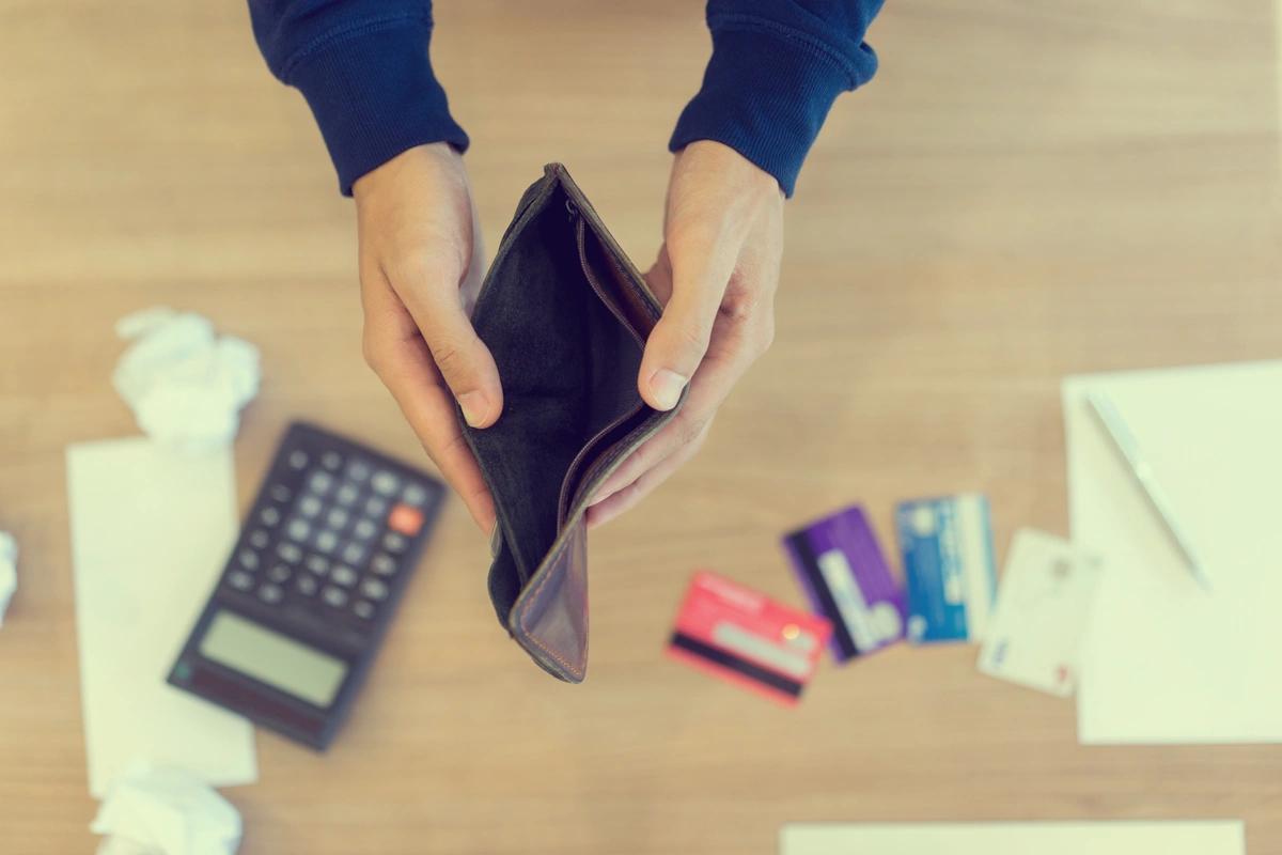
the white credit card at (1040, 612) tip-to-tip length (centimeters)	8.3
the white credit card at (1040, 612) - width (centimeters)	4.9
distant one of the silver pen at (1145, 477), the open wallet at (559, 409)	silver pen
